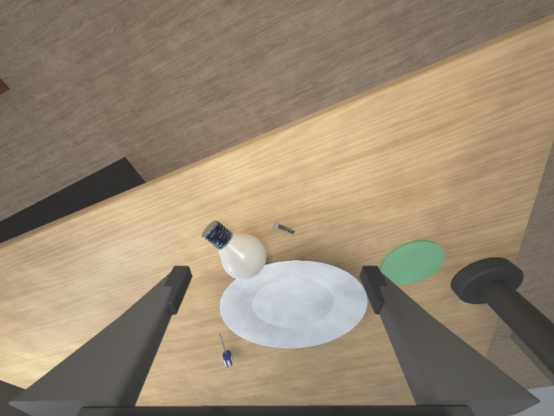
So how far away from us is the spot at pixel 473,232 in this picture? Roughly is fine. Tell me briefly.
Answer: 0.29m or so.
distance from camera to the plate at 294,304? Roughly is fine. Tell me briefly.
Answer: Roughly 0.36m from the viewpoint.
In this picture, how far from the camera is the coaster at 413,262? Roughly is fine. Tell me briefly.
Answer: 0.31m or so.
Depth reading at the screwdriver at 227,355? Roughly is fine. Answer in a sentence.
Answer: That's 0.44m.
